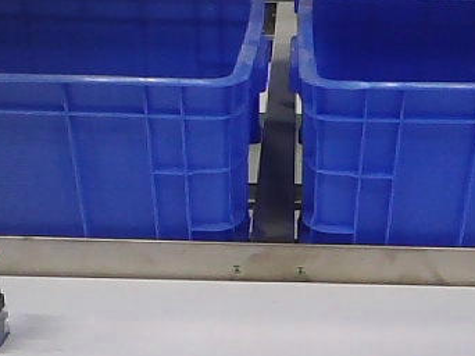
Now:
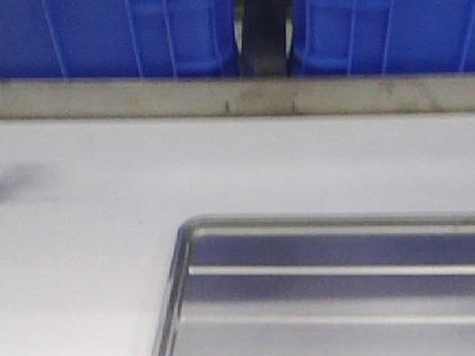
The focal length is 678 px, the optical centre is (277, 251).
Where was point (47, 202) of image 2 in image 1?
[54, 350]
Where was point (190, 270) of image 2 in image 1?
out of view
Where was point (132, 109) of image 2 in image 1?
[146, 266]
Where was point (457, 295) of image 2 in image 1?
out of view
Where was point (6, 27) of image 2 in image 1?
[36, 186]
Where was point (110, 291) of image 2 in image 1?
out of view
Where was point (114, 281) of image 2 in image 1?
out of view
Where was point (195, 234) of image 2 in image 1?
out of view
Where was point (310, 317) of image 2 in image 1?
out of view
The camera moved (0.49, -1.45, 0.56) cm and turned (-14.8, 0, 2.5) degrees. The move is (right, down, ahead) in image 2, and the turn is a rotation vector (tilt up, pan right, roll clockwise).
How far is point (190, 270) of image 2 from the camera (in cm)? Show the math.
Same point in image 1: out of view, so can't triangulate
Estimated depth ≈ 42.4 cm
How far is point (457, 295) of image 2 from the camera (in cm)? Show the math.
Same point in image 1: out of view, so can't triangulate
Estimated depth ≈ 40.1 cm
